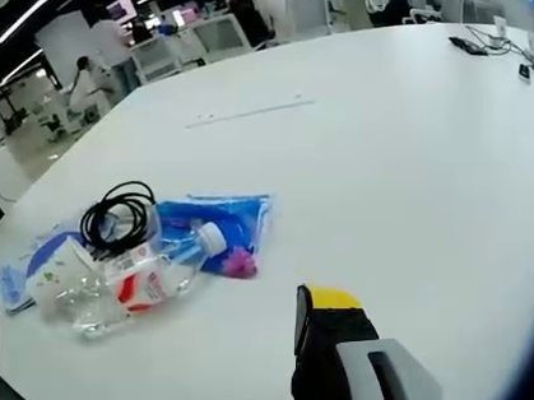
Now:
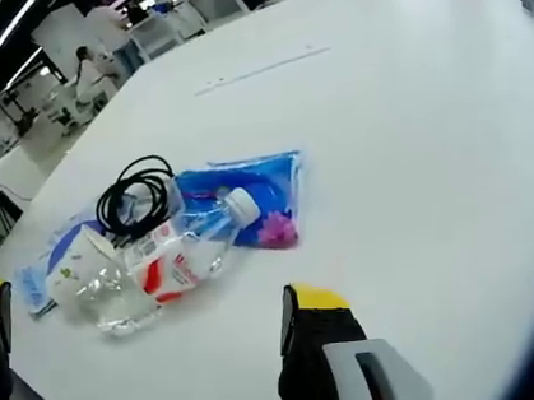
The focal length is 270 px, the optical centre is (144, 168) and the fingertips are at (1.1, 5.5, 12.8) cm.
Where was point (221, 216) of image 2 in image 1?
[193, 244]
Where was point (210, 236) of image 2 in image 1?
[181, 261]
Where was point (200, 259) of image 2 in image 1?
[170, 279]
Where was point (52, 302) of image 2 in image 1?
[31, 301]
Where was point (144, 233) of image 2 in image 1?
[124, 251]
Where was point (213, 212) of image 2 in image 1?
[186, 240]
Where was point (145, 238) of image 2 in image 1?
[125, 255]
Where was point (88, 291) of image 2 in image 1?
[68, 295]
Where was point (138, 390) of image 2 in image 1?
[104, 387]
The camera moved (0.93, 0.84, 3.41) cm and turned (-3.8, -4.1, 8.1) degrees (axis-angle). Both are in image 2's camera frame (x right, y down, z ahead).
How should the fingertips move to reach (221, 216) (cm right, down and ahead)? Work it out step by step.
Match in image 1: (193, 244)
Lens distortion: small
Corrected for the turn = (193, 244) rotated by (3.8, 4.1, -8.1) degrees = (221, 217)
Parallax in y = 217 - 216 = 1 px, too small to triangulate
Depth by eye ≈ 21.5 cm
Right of the camera ≈ 6.4 cm
Down from the camera ≈ 3.9 cm
From the fingertips = (right, down, depth) - fingertips = (6.4, 3.9, 21.5) - (1.1, 5.5, 12.8) = (5.3, -1.6, 8.7) cm
Between the fingers? no
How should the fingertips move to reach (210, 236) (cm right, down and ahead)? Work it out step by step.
Match in image 1: (181, 261)
Lens distortion: small
Corrected for the turn = (181, 261) rotated by (3.8, 4.1, -8.1) degrees = (211, 235)
Parallax in x = 211 - 210 = 1 px, too small to triangulate
Depth by eye ≈ 20.8 cm
Right of the camera ≈ 5.4 cm
Down from the camera ≈ 5.4 cm
From the fingertips = (right, down, depth) - fingertips = (5.4, 5.4, 20.8) - (1.1, 5.5, 12.8) = (4.3, -0.1, 8.0) cm
Between the fingers? no
